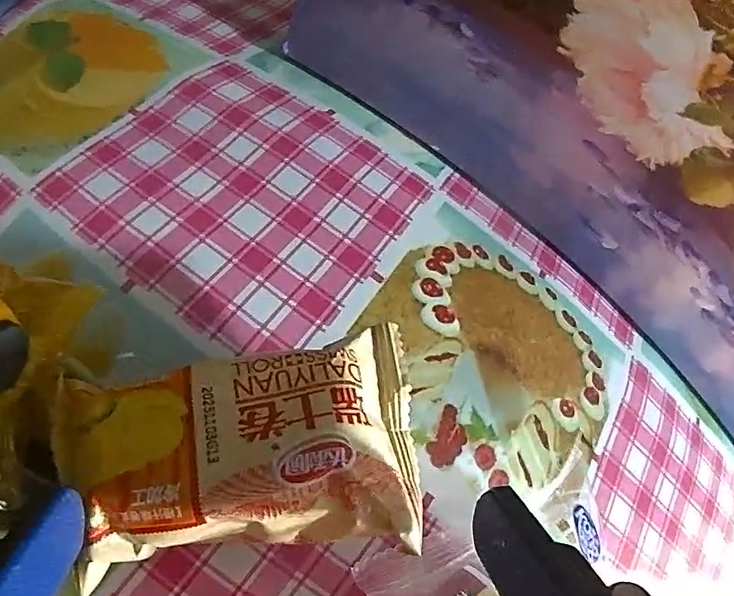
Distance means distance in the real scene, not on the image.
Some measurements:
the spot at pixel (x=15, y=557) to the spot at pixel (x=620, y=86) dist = 25 centimeters.
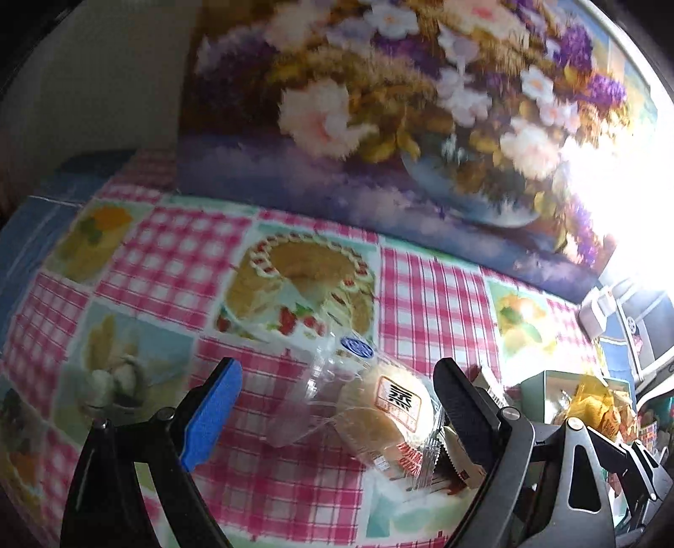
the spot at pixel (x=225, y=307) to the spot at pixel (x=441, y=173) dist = 22 centimeters.
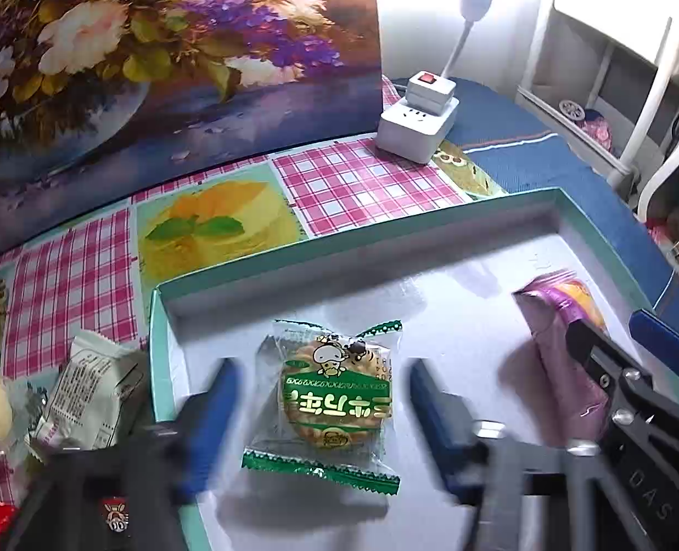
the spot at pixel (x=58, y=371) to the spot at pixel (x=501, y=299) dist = 28 centimeters.
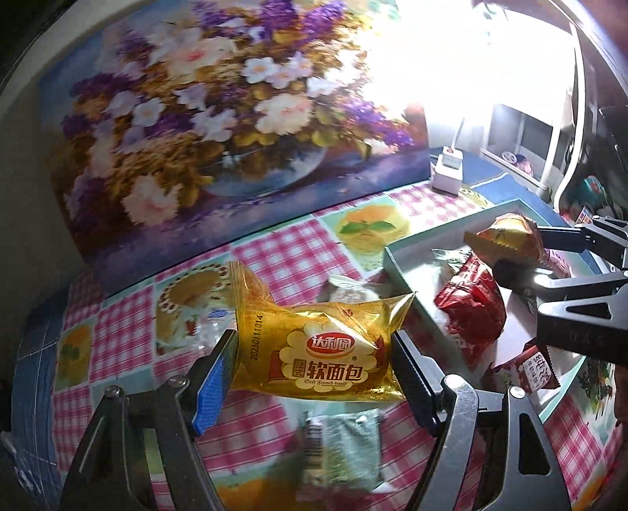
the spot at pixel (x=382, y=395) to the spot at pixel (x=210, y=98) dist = 33 centimeters.
